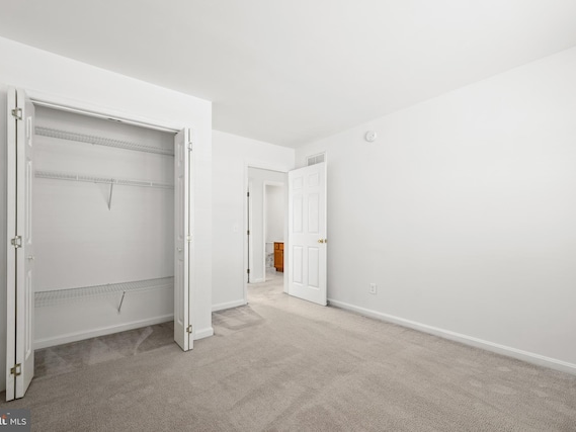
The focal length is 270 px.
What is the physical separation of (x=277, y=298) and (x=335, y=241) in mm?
1390

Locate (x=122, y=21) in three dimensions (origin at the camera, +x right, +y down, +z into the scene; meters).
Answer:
(-1.18, -1.39, 1.93)

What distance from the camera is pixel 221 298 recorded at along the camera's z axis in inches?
161

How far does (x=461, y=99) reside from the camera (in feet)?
9.62

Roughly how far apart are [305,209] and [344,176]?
0.86 m

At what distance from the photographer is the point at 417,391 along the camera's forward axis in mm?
2060

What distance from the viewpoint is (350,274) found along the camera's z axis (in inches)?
161

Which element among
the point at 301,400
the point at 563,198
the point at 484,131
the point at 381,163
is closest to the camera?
the point at 301,400

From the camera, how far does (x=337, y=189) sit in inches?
170

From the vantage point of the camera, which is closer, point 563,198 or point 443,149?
point 563,198

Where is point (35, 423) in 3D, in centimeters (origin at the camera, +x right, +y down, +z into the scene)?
(-158, 130, 168)

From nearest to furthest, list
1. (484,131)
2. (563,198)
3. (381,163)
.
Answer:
(563,198) < (484,131) < (381,163)

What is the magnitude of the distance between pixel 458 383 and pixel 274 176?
4962 mm

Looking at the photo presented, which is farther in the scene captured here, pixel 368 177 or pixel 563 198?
pixel 368 177

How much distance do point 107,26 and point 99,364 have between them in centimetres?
279

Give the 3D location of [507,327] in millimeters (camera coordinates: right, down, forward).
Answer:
(2091, 1061, 2615)

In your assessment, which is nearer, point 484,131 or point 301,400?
point 301,400

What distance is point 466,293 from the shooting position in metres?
2.90

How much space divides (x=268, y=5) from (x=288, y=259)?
12.5ft

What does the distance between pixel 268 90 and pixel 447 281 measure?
2880mm

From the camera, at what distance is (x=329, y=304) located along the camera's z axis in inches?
171

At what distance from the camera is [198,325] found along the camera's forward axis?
3025 millimetres

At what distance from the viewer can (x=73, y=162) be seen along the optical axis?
2.93m
